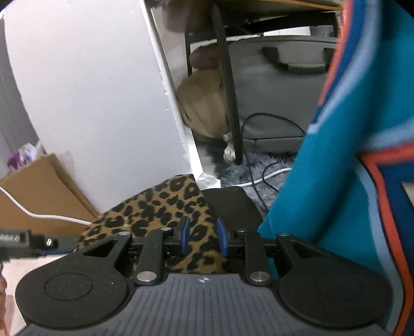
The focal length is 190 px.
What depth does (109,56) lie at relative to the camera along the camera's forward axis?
0.194 meters

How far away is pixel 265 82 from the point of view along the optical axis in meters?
0.386

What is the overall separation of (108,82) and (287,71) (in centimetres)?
36.7

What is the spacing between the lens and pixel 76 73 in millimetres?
193

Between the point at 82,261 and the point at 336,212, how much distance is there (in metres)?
0.140

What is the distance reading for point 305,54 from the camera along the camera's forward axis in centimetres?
33.6

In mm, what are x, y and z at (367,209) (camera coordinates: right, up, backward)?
(86, -17, -74)

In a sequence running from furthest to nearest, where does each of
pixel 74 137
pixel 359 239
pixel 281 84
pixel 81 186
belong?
pixel 281 84, pixel 81 186, pixel 74 137, pixel 359 239

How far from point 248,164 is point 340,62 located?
0.379m

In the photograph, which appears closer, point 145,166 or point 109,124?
point 109,124

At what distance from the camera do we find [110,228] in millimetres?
244

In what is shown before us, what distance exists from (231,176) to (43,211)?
424 millimetres

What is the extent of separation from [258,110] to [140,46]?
0.308 meters

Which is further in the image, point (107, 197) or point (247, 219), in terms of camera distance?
point (107, 197)

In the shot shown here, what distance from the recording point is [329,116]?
86mm

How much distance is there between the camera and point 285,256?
7.2 centimetres

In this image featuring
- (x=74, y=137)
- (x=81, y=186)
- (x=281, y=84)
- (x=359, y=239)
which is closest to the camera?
(x=359, y=239)

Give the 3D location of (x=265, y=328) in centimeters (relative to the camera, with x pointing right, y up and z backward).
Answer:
(1.5, -3.9, -3.6)

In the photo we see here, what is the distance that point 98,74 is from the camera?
0.203 meters

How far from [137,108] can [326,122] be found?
23.3 centimetres

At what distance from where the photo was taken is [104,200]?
0.317 metres

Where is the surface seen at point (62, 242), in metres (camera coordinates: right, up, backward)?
(-0.173, -0.080, -0.176)
